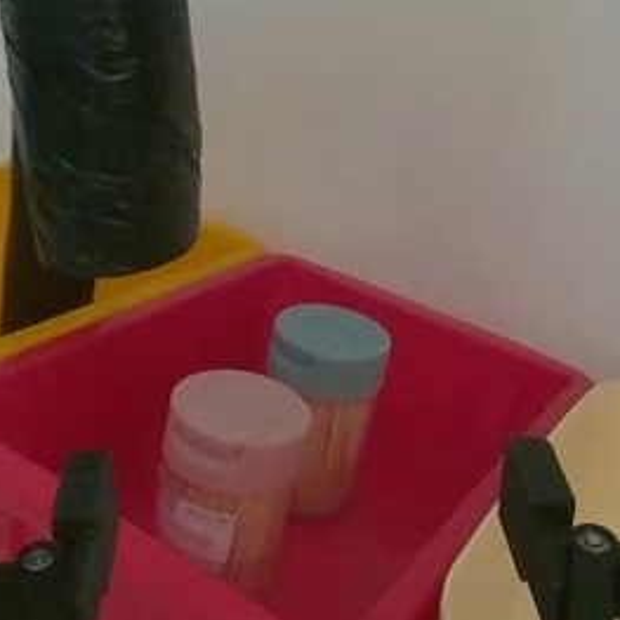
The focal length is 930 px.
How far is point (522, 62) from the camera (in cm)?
47.2
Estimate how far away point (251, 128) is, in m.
0.57
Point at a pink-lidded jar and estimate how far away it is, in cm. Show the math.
Location: (234, 432)
Endpoints: (163, 461), (291, 493)
Size in the image = √((291 − 163)² + (493 − 461)²) = 132 px
True size ≈ 4.5 cm
Depth = focal length × true size ÷ size in the image = 930 × 4.5 ÷ 132 = 31.7 cm
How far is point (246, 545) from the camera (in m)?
0.32
